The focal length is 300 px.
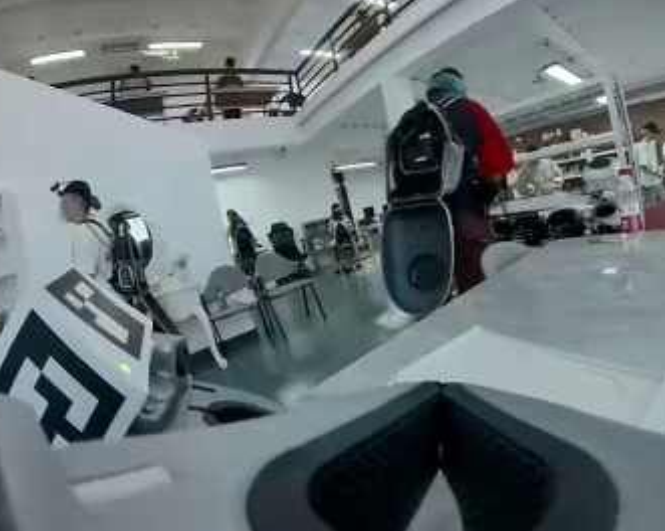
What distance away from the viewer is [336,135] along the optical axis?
484.2 centimetres

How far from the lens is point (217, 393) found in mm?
200

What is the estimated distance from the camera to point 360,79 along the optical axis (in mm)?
3325

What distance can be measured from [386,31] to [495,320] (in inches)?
129.73

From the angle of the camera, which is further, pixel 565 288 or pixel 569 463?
pixel 565 288

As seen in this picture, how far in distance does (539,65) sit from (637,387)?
454.6 cm

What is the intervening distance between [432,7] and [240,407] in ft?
10.20

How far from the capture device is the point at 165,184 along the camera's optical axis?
288.9 centimetres

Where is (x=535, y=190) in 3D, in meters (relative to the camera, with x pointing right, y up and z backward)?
(2.196, 0.834, -2.753)

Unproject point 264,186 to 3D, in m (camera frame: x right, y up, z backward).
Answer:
(-1.084, 1.195, -4.805)

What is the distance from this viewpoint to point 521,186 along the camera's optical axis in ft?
9.36

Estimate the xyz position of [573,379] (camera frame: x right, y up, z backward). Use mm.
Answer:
(205, -111, -207)

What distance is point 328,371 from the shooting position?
7.135 ft

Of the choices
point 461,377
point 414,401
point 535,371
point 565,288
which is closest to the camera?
point 414,401

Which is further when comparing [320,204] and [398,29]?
[320,204]

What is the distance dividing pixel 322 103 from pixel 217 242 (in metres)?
2.47

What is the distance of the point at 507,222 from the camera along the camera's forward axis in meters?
2.37

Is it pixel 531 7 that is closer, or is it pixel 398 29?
pixel 531 7

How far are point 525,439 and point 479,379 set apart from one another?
250 mm

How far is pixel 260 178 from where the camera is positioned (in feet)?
15.70

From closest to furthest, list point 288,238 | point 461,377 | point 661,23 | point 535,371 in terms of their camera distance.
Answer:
point 535,371 < point 461,377 < point 661,23 < point 288,238

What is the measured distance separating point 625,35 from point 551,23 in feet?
4.05

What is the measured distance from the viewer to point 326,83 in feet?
12.51
